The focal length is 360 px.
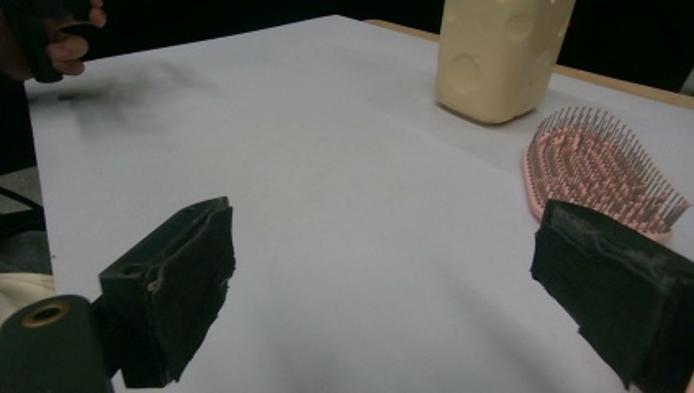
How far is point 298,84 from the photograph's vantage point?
0.407 m

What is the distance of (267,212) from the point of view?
234 mm

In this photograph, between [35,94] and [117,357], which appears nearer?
[117,357]

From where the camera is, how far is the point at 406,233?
0.215 m

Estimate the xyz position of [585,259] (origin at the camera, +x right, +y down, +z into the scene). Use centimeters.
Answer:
(5.0, 1.3, 7.5)

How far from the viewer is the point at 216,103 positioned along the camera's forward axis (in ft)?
1.221

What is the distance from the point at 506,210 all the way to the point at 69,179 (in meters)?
0.318

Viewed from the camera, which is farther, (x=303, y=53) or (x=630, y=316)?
(x=303, y=53)

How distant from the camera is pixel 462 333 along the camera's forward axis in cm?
16.3

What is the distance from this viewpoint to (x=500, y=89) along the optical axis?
0.288 metres

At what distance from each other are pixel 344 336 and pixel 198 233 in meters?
0.110

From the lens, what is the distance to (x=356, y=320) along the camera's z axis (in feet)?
0.558

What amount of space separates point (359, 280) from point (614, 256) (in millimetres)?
132

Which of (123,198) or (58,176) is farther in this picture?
(58,176)

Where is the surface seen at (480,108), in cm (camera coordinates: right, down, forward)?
(11.5, -7.5, 30.6)

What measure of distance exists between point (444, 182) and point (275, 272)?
0.134m

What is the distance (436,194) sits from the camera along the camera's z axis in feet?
0.800
